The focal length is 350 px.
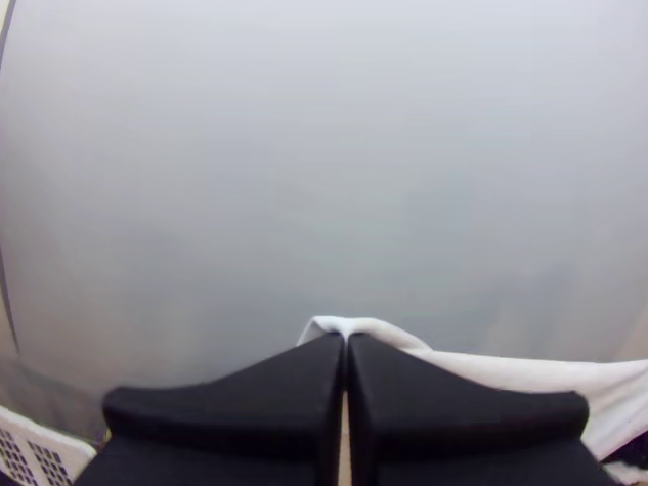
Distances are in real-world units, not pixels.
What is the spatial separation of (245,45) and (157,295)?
1.521 ft

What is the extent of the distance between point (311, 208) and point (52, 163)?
0.498 meters

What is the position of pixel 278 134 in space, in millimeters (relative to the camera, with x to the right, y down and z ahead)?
(-72, -170, 534)

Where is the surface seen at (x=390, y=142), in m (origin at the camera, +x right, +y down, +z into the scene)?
(0.108, -0.165, 0.555)

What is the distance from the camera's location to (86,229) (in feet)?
1.804

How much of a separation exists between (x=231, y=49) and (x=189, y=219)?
28.7 cm

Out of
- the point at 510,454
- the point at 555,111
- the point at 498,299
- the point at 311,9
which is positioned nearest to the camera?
the point at 510,454

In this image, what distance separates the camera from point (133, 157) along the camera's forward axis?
518mm

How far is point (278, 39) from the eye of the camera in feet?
1.571

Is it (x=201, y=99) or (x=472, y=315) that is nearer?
(x=201, y=99)

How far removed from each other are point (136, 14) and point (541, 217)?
0.851 meters

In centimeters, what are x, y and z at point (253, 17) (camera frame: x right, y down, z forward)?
(-11.4, -34.9, 46.1)

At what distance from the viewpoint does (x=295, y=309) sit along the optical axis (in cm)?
64.8

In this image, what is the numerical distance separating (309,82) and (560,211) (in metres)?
0.573

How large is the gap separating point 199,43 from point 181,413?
57.1 cm

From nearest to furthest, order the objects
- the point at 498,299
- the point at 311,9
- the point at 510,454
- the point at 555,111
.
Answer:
1. the point at 510,454
2. the point at 311,9
3. the point at 555,111
4. the point at 498,299

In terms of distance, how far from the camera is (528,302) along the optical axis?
27.71 inches

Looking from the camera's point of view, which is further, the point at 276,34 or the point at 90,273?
the point at 90,273

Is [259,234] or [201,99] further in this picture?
[259,234]

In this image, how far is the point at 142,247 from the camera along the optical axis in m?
0.574

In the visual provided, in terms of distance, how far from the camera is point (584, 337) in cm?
78.2

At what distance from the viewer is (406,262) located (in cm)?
63.8

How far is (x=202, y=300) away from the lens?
0.621 metres
